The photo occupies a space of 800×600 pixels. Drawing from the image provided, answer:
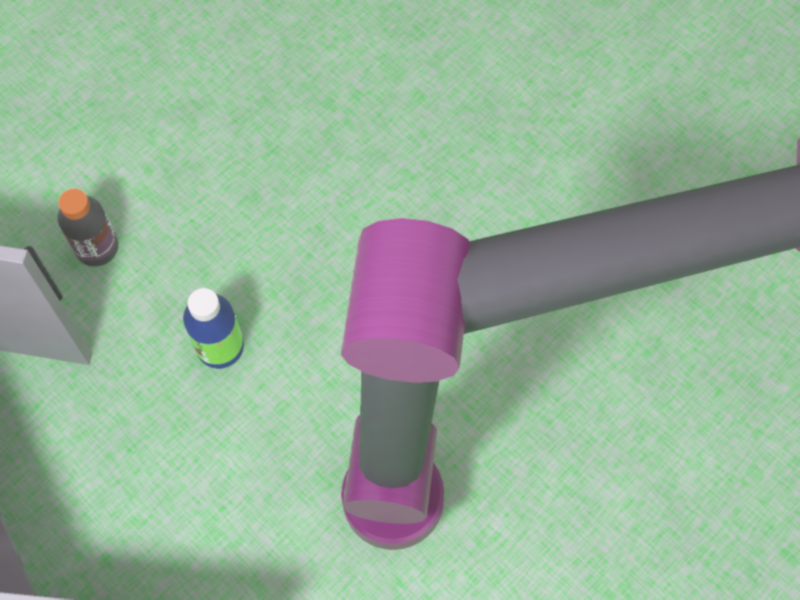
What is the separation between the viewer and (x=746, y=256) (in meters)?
0.996

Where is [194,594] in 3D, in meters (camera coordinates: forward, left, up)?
(1.367, 0.207, -0.296)

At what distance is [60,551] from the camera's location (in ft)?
4.551

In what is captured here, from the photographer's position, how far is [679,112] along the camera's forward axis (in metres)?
1.577

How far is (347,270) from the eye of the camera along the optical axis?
150.6 cm

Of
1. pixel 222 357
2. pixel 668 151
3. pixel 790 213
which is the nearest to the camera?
pixel 790 213

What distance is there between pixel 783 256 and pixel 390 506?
553 mm

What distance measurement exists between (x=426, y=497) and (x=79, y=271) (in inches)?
19.72

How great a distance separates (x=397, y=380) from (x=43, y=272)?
551 millimetres

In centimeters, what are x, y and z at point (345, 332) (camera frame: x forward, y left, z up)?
(89.8, 3.6, -2.1)

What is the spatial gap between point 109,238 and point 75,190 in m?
0.079

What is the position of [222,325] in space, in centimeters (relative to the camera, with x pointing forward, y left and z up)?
(138.2, 18.1, -2.6)

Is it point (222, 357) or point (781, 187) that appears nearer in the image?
point (781, 187)

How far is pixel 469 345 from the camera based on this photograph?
4.814 ft

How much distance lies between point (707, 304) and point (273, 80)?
566 millimetres

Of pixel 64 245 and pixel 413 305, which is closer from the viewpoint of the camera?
pixel 413 305

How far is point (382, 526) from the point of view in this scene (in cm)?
135.5

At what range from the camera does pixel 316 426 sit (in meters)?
1.434

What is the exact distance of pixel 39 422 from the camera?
1.443m

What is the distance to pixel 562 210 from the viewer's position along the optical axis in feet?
5.018

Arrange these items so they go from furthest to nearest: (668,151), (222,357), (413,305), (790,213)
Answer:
(668,151) → (222,357) → (790,213) → (413,305)

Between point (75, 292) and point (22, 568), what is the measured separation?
31.1cm
